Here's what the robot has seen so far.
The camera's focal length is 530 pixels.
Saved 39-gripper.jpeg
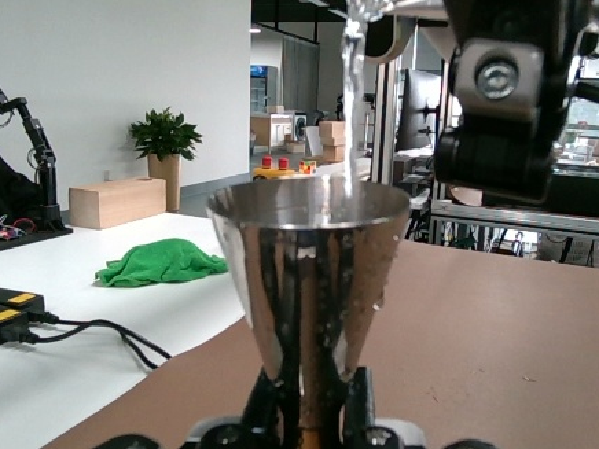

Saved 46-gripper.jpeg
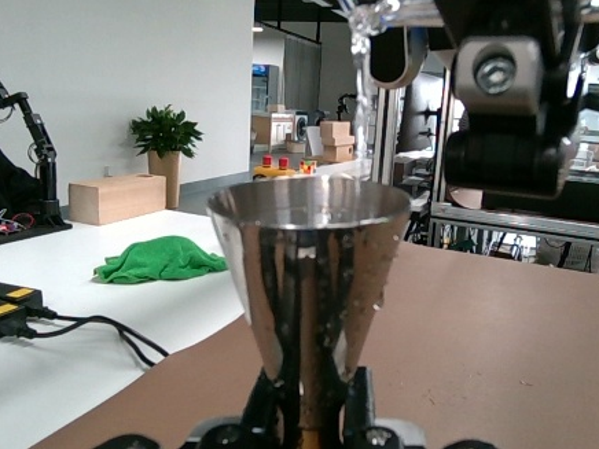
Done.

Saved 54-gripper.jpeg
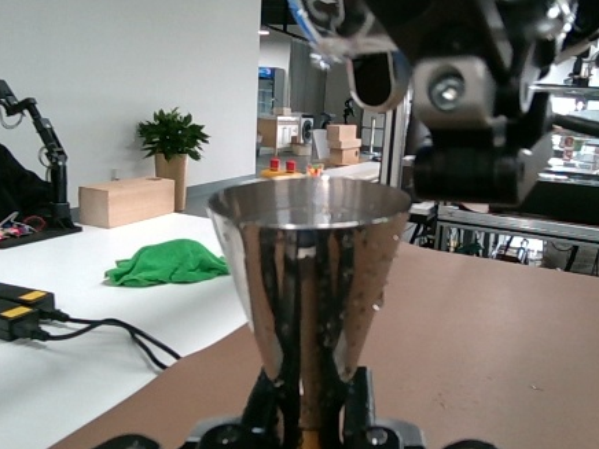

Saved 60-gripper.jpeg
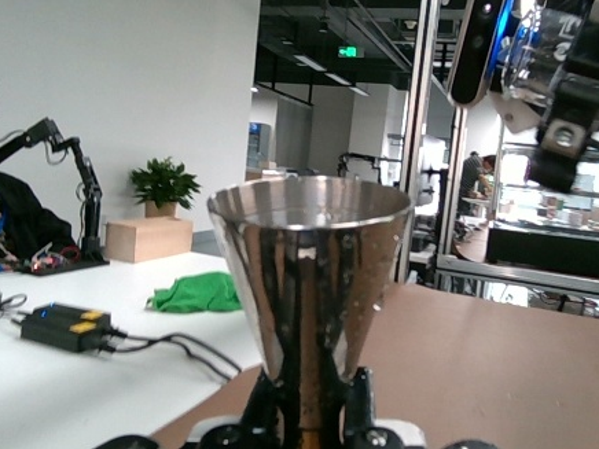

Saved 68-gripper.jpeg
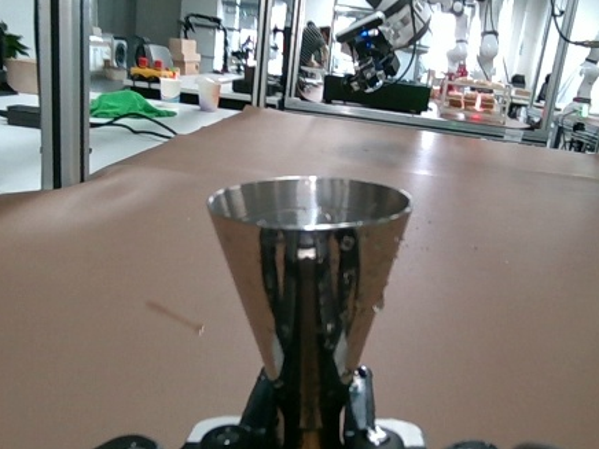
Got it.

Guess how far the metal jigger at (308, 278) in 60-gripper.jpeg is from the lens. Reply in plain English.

The metal jigger at (308, 278) in 60-gripper.jpeg sits about 10.5 cm away.

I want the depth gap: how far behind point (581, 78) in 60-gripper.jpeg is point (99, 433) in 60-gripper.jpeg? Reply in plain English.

Point (99, 433) in 60-gripper.jpeg sits 28.9 cm further back.

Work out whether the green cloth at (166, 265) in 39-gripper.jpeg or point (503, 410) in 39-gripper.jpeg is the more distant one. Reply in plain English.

The green cloth at (166, 265) in 39-gripper.jpeg lies farther out.

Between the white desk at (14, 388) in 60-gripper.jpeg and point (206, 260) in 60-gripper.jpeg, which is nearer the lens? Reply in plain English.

That's the white desk at (14, 388) in 60-gripper.jpeg.

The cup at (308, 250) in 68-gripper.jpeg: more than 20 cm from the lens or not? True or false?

false

